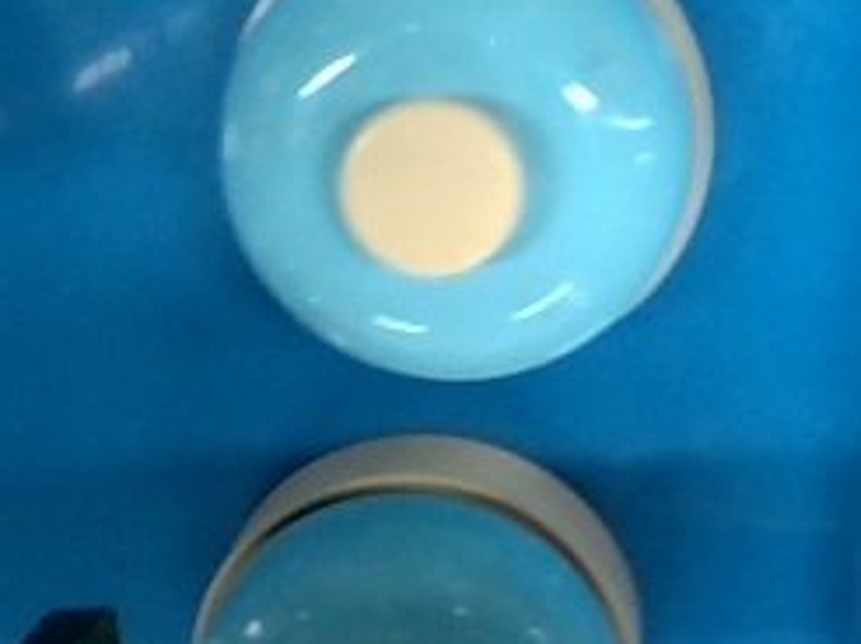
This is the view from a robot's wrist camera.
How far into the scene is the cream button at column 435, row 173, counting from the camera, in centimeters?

14.9 cm

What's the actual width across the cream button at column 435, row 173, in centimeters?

2.0 cm

